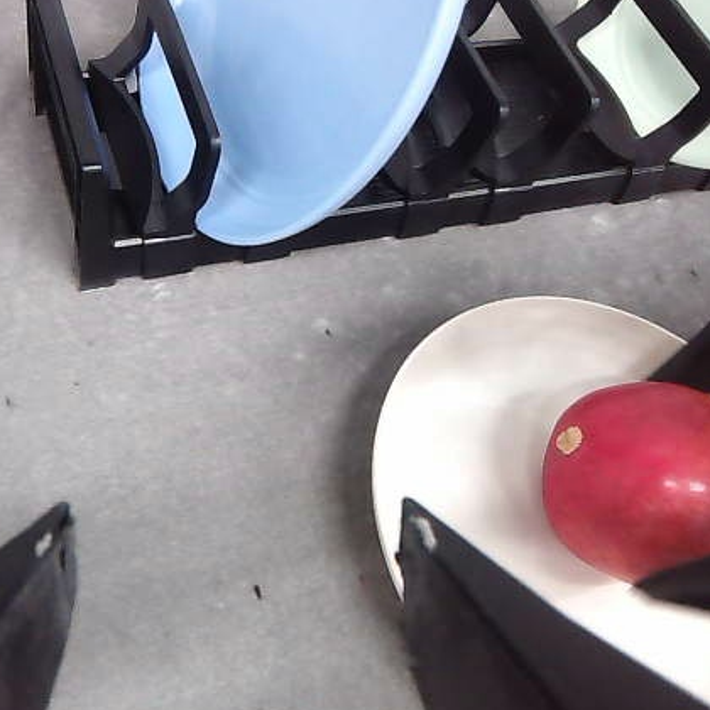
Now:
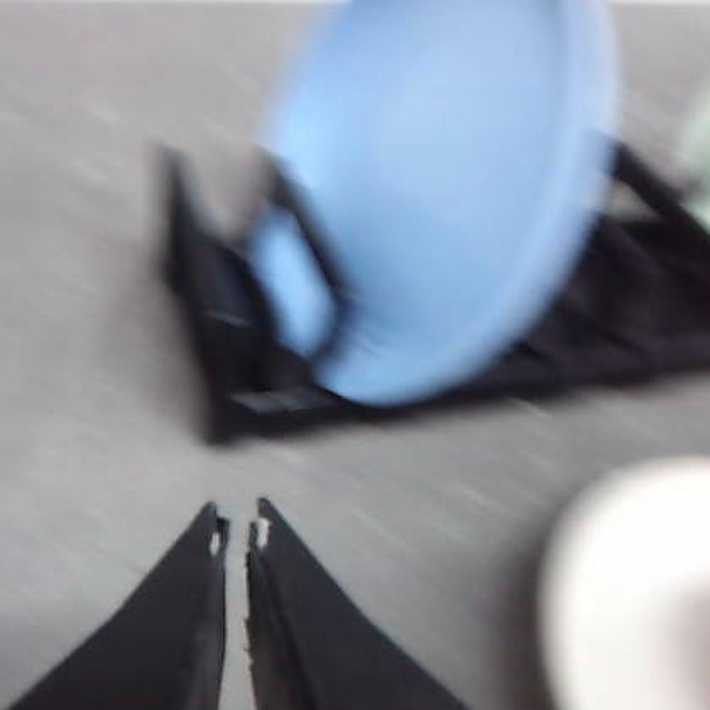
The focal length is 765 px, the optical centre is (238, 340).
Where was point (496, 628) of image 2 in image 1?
[336, 444]
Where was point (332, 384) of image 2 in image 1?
[200, 222]
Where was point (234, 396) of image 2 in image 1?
[102, 236]
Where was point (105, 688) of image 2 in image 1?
on the gripper
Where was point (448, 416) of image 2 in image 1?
[314, 250]
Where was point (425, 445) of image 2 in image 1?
[289, 279]
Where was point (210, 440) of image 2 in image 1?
[79, 277]
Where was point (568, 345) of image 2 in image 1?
[430, 181]
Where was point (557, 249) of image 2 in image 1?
[407, 104]
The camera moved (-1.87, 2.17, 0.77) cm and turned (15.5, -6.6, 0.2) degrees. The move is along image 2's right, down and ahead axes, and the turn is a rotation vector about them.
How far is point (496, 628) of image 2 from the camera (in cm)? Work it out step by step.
Same point in image 1: (336, 444)
Lens distortion: small
Corrected for the turn = (336, 444) rotated by (-15.5, 6.6, -0.2) degrees = (440, 673)
Disparity in x = 440 - 496 = -56 px
Pixels from centre = 440 - 238 = 202 px
Depth = (focal length · move right - pixels from centre · move ahead) / disparity = (765 · (-1.87) - 202 · 0.77) / (-56) = (-1430.55 - 155.54) / (-56) = -1586.09 / (-56) = 28.3 cm
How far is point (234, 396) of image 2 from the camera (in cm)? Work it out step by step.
Same point in image 1: (102, 236)
Lens distortion: small
Corrected for the turn = (102, 236) rotated by (-15.5, 6.6, -0.2) degrees = (192, 445)
Disparity in y = 445 - 396 = 49 px
Pixels from centre = 445 - 340 = 105 px
Depth = (focal length · move down - pixels from centre · move ahead) / disparity = (765 · 2.17 - 105 · 0.77) / 49 = (1660.05 - 80.85) / 49 = 1579.2 / 49 = 32.2 cm
